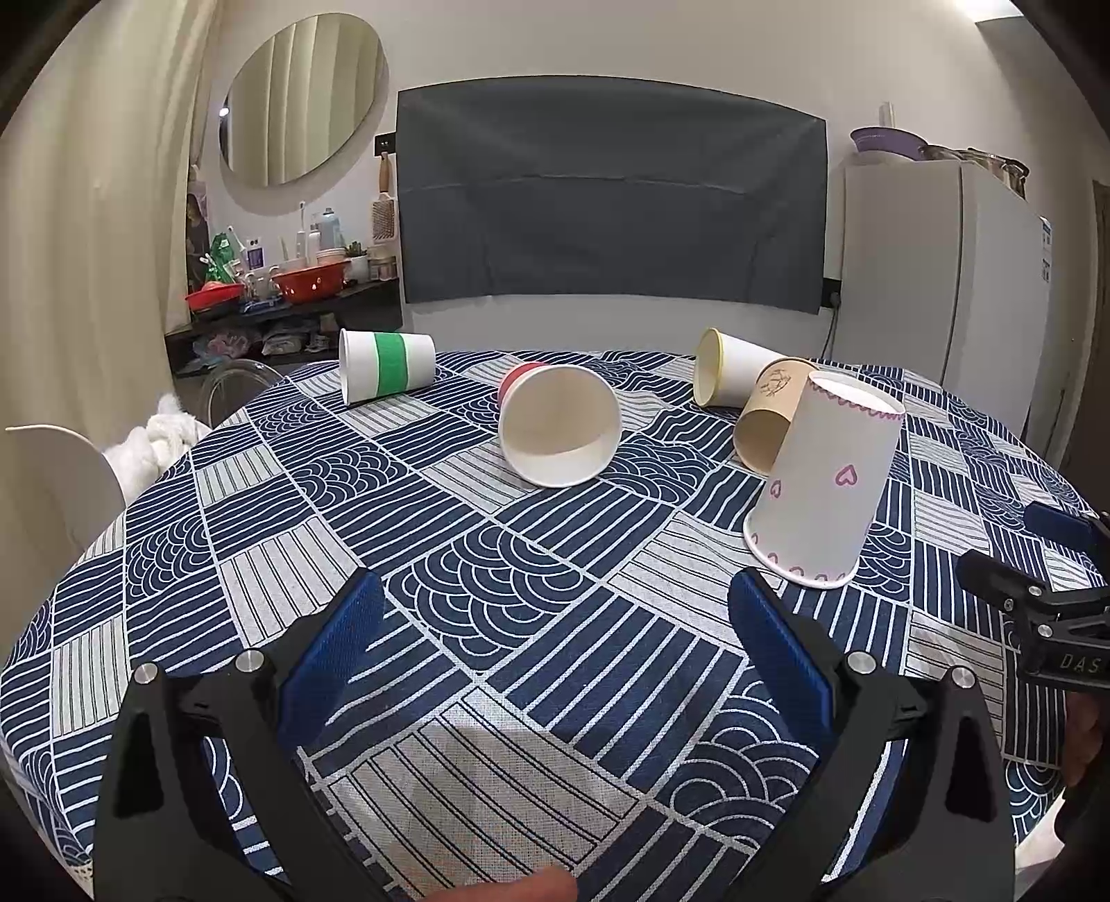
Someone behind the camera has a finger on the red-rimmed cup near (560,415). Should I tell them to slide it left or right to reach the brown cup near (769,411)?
Right
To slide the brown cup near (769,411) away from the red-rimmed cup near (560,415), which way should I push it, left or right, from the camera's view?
Right
